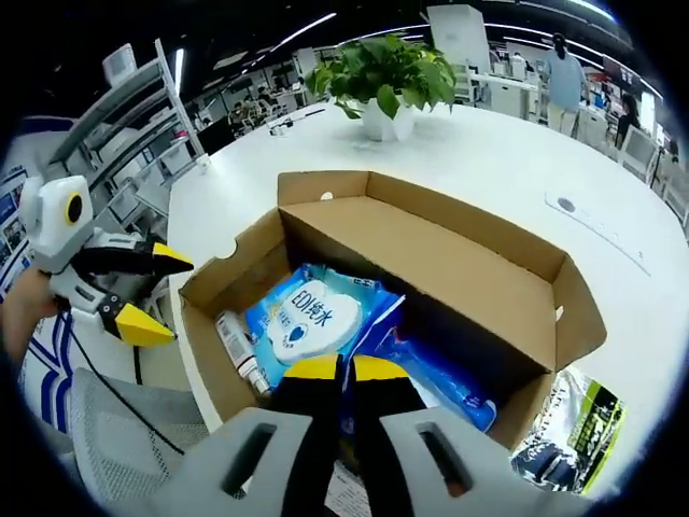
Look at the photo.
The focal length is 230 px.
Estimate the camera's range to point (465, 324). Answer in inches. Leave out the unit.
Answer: 4.6
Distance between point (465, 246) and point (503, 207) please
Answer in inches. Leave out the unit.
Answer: 5.9
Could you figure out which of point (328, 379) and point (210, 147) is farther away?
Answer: point (210, 147)
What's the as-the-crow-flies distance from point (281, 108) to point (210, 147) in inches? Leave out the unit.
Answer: 139.9
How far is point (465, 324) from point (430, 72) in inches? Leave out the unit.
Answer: 19.4
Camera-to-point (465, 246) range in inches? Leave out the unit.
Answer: 8.6
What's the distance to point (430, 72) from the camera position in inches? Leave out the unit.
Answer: 13.4
